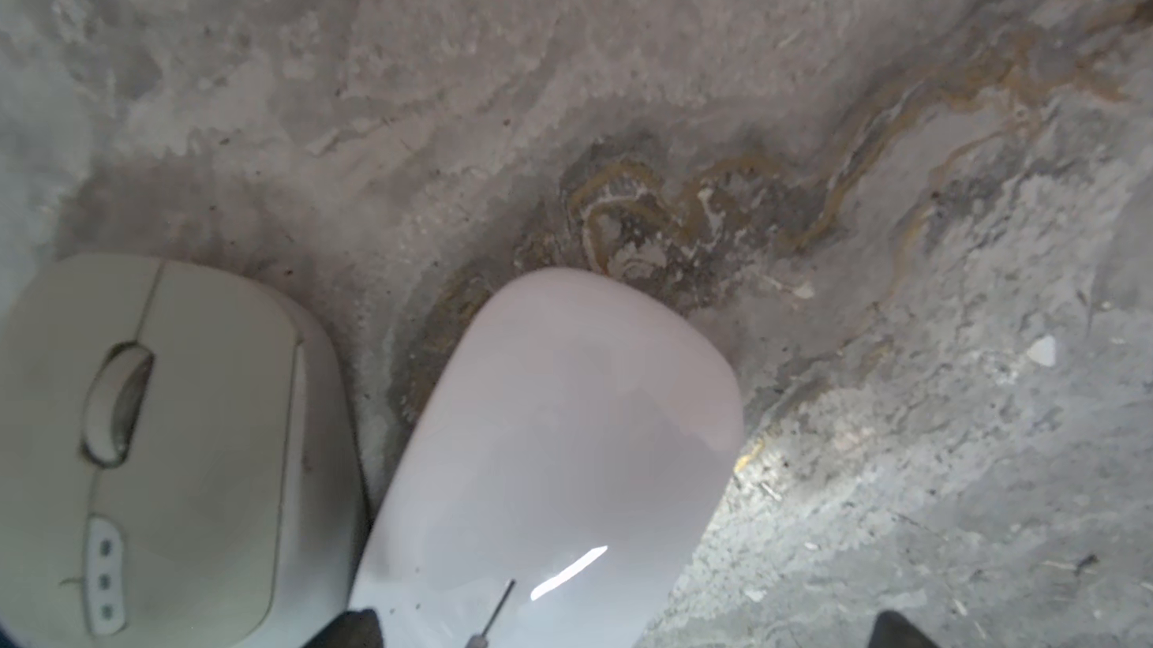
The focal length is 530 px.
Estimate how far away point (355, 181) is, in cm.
10.3
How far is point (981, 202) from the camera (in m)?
0.09
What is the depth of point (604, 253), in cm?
10.2
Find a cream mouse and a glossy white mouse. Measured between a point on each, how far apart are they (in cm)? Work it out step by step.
Cream mouse: pixel (158, 460), depth: about 9.0 cm
Glossy white mouse: pixel (560, 494), depth: about 9.2 cm
Gap in the image plane: about 6.8 cm
Depth gap = 9.2 - 9.0 = 0.2 cm
Distance = sqrt(gap in the image plane^2 + depth gap^2) = sqrt(6.8^2 + 0.2^2) = 6.8 cm
